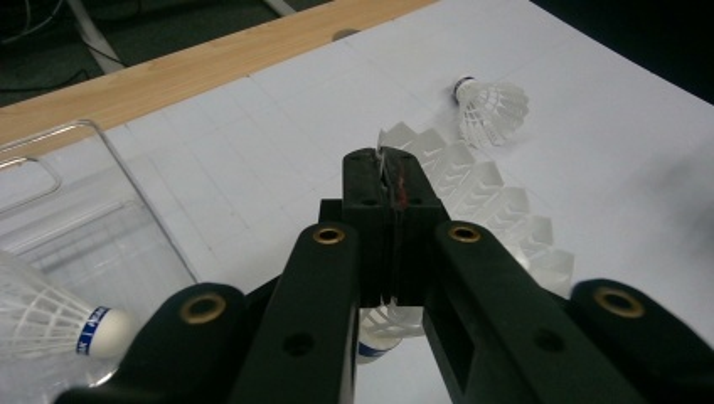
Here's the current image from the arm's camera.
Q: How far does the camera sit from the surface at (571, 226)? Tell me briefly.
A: 0.302 metres or so.
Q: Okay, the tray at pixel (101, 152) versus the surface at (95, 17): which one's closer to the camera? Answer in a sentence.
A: The tray at pixel (101, 152) is closer.
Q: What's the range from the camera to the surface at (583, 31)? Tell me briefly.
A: 0.504 metres, roughly.
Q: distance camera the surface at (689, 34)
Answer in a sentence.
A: It's roughly 0.454 metres from the lens.
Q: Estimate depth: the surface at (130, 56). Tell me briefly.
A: 1.325 metres or so.
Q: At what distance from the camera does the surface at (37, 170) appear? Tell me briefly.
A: 0.278 metres or so.
